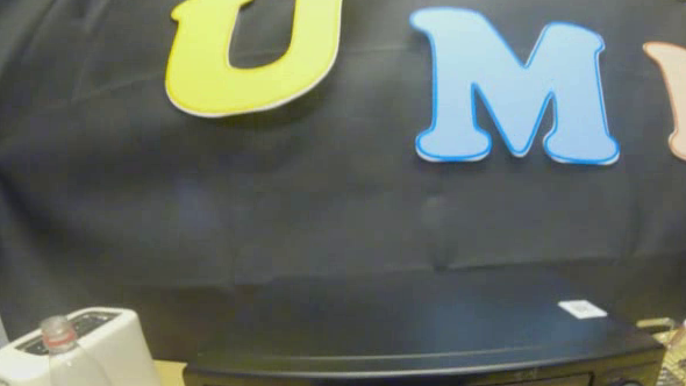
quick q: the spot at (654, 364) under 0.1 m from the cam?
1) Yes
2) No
2
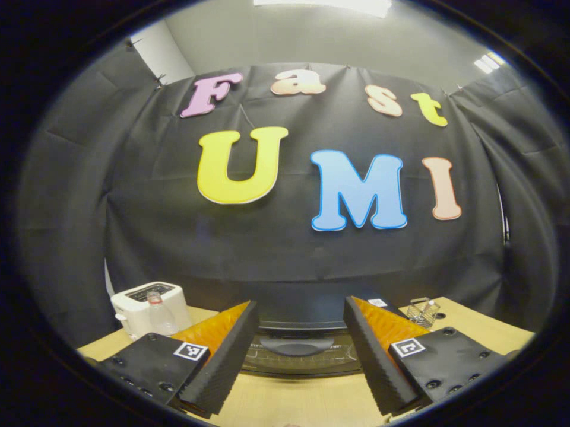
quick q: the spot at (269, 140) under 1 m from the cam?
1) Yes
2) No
1
